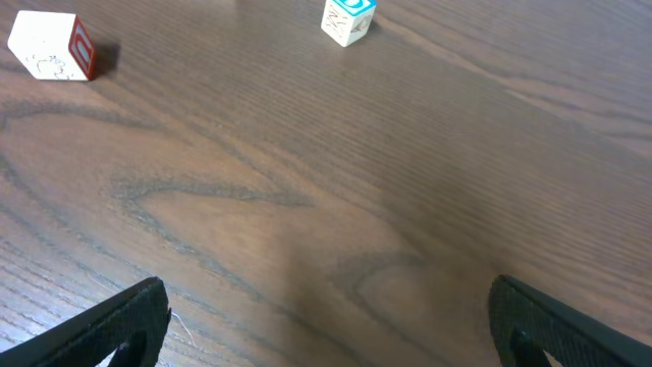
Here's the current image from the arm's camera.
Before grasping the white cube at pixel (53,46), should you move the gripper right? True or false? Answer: false
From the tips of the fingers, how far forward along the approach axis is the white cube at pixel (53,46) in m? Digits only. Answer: 0.140
